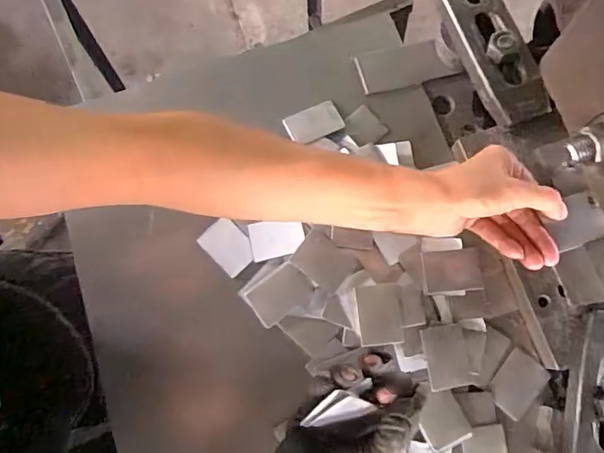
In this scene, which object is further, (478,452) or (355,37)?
(355,37)

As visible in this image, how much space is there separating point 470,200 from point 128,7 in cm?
140.1

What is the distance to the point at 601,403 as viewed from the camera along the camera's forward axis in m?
0.37

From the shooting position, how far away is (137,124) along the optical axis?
0.30 metres

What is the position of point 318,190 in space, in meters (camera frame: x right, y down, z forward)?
(0.011, -0.024, 0.330)

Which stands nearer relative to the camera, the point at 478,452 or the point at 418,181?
the point at 418,181

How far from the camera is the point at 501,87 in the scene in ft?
1.42

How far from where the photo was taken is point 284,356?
0.55m

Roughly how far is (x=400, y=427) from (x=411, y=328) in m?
0.12

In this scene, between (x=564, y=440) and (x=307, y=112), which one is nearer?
(x=564, y=440)

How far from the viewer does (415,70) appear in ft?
1.59

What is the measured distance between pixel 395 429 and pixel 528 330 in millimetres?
177

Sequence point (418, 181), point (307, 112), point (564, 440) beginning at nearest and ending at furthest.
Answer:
point (418, 181) < point (564, 440) < point (307, 112)

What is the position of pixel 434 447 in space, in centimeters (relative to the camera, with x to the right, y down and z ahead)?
(10.5, 17.5, 40.3)

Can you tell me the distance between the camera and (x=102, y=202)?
1.014 ft

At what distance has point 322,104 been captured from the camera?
0.47 m

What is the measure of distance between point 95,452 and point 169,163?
29.1 cm

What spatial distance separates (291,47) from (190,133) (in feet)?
0.74

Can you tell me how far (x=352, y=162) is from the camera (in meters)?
0.33

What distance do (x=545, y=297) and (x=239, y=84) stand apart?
0.33 meters

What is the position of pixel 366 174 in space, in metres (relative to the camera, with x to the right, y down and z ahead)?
(0.042, -0.033, 0.329)

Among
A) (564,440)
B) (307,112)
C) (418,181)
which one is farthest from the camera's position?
(307,112)

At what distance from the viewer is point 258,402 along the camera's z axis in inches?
20.48
